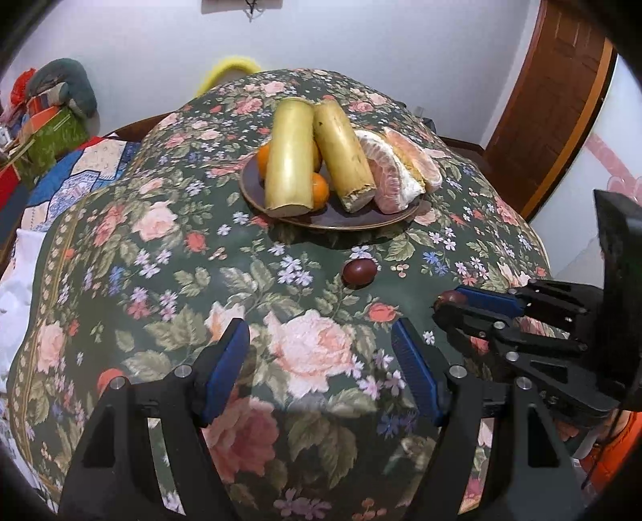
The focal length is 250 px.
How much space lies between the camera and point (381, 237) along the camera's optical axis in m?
0.219

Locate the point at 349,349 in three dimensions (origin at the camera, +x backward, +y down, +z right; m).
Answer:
(-0.150, 0.058, 0.018)

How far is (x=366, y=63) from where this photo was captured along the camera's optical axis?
3.695 feet

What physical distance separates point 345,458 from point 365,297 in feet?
0.372

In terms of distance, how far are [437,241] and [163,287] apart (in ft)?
0.782

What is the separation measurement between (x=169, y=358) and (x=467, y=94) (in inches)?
88.13

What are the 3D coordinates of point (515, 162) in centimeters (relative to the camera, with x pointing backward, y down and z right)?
(-146.6, -80.1, 162.0)

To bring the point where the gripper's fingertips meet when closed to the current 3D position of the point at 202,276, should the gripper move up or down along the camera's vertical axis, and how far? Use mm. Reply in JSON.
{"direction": "up", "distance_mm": 21}

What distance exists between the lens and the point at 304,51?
100.6 cm

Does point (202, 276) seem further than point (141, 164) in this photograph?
No

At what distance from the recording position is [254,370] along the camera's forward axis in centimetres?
13.2

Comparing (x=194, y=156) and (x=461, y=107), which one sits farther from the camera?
(x=461, y=107)

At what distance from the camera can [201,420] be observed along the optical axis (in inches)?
2.17

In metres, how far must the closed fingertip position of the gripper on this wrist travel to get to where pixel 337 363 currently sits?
0.034

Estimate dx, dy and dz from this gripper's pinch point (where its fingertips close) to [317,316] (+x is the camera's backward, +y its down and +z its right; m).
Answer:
(-0.033, 0.005, -0.002)

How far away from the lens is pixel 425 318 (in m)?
0.167

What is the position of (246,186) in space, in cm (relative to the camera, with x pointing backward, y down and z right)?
(-22.2, -6.8, -7.2)

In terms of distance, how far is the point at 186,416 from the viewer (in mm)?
50

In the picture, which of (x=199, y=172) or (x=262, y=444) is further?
(x=199, y=172)

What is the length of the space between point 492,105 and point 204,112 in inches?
90.15

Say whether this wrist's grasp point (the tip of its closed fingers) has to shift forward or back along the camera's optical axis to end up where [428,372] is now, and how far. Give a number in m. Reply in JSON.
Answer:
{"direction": "back", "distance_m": 0.059}

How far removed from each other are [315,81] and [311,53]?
0.888 m

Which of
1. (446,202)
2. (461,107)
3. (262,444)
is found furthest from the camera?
(461,107)

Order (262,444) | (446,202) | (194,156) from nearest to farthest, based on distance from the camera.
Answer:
(262,444), (446,202), (194,156)

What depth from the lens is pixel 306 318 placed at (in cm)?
16.1

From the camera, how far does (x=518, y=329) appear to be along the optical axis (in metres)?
0.109

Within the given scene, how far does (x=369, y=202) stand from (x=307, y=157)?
0.086 meters
